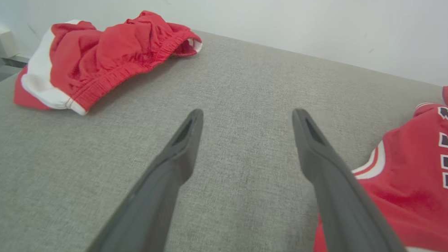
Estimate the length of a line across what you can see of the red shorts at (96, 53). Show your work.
Real size ≈ 21.8 cm
Opposite edges: (13, 100), (162, 18)
Apparent size = √((162 - 13)² + (100 - 18)²) = 170 px
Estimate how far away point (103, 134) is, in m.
0.206
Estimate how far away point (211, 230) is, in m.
0.160
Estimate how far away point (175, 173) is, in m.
0.079
